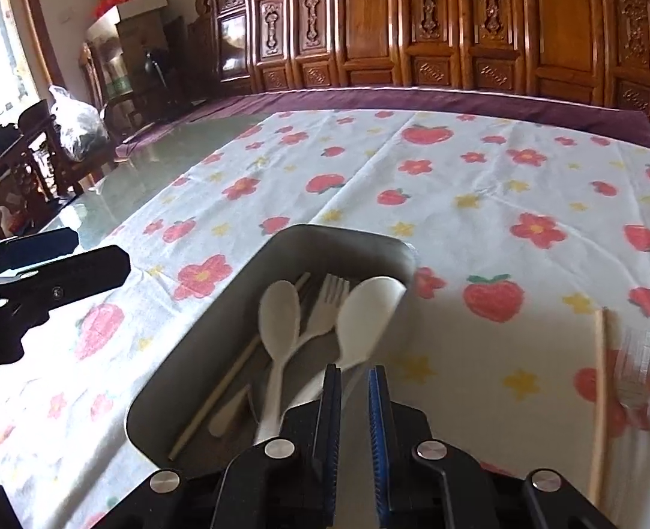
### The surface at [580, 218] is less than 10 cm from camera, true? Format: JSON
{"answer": false}

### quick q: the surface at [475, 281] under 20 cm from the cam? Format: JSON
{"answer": false}

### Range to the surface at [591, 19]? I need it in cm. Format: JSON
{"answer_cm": 73.4}

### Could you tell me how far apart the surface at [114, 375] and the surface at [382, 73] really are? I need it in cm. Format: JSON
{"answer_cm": 131.6}

